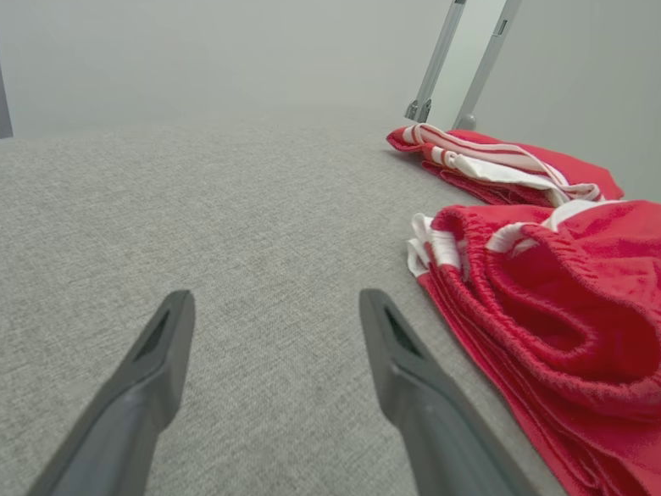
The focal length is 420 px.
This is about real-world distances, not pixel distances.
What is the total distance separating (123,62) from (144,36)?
47mm

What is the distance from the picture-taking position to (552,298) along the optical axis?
7.02 inches

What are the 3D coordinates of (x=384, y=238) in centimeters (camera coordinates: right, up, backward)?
(3.2, 0.5, -26.2)

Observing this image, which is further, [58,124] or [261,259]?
[58,124]

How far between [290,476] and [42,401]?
0.079 metres

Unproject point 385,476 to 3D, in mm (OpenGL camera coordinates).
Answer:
(18, -75, -133)

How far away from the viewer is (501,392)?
175mm

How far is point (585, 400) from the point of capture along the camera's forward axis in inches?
5.96

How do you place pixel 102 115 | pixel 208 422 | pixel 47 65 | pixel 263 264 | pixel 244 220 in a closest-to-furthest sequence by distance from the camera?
pixel 208 422, pixel 263 264, pixel 244 220, pixel 47 65, pixel 102 115

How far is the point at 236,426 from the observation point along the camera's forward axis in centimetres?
12.9

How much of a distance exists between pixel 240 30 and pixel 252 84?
90 mm

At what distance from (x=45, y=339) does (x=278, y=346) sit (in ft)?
0.275

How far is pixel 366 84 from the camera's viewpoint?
95.8 centimetres

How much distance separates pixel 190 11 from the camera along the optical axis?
59.5cm

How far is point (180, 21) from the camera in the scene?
23.27 inches

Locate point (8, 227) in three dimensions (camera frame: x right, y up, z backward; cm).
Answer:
(-14.5, 1.0, -17.2)

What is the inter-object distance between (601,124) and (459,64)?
1.233 feet

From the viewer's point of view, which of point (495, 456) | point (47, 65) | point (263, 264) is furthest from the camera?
point (47, 65)

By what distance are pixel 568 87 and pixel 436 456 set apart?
94.5 centimetres

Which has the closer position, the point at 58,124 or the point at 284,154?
the point at 284,154

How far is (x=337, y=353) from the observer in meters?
0.170

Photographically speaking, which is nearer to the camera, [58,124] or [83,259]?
[83,259]

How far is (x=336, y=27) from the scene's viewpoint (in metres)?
0.812
